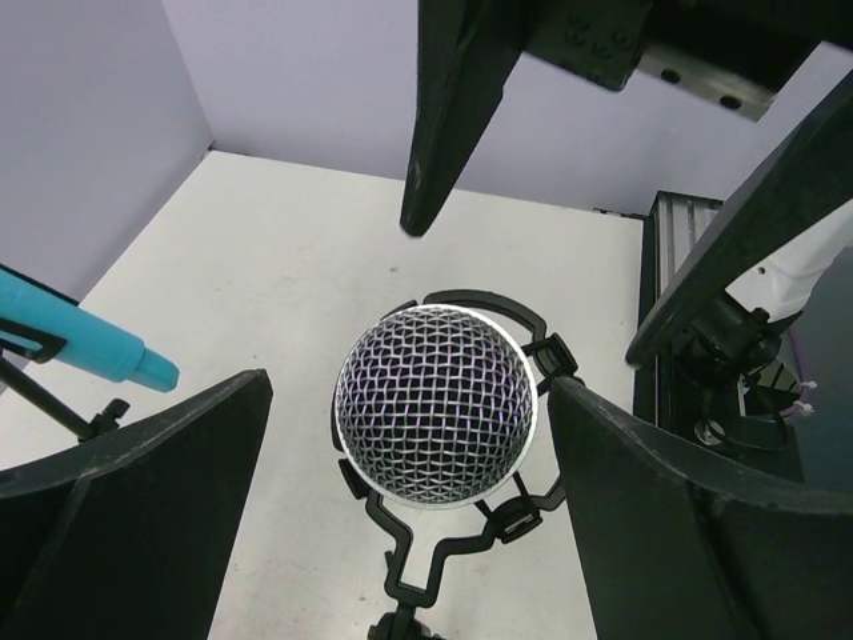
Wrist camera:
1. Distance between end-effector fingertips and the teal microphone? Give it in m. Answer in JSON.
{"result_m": 0.250}
